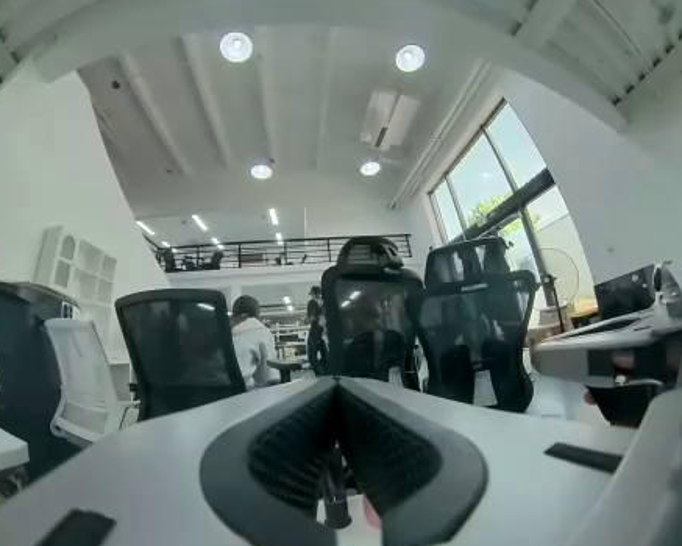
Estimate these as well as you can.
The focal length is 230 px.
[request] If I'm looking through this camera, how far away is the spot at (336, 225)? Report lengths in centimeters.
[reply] 609.1 centimeters from the camera.
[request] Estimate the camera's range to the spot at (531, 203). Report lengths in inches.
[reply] It's roughly 128.3 inches from the lens.
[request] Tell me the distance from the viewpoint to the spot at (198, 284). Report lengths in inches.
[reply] It's about 198.1 inches away.
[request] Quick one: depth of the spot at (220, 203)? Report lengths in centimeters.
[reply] 545.3 centimeters.
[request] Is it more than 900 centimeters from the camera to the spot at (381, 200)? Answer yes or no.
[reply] No.
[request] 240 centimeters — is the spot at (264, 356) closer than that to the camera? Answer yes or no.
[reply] Yes.
